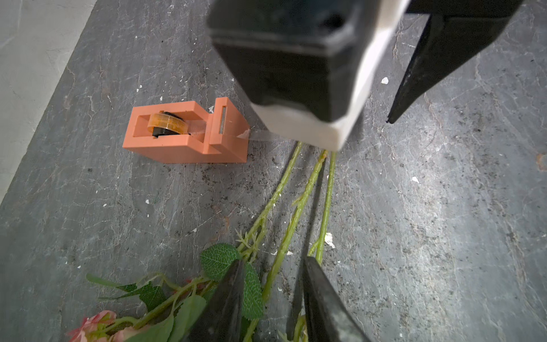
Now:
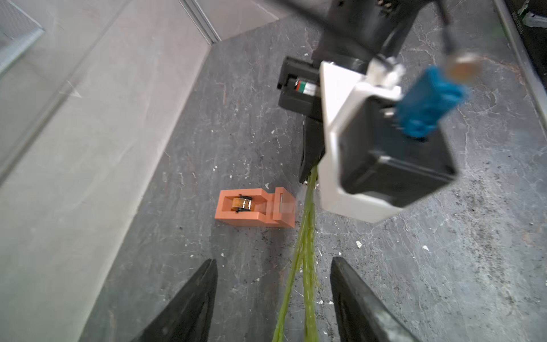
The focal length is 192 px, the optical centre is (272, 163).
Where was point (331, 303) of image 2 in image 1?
[289, 253]
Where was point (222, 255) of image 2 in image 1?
[147, 202]
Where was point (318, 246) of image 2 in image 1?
[277, 185]
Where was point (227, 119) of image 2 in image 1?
[158, 19]
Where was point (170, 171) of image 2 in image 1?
[75, 94]
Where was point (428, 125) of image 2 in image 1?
moved
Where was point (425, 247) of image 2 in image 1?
[414, 179]
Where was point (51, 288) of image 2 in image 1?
out of view
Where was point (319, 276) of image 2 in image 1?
[275, 222]
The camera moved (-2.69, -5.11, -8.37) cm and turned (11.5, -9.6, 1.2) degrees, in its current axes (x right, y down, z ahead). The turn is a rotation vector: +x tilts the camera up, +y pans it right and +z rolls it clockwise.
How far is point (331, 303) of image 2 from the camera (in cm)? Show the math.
In image 1: (289, 253)
Lens distortion: small, but non-square pixels can throw off triangulation
Depth by eye: about 23.9 cm
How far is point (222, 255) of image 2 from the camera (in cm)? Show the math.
In image 1: (147, 202)
Lens distortion: small, but non-square pixels can throw off triangulation
Depth by eye: about 32.9 cm
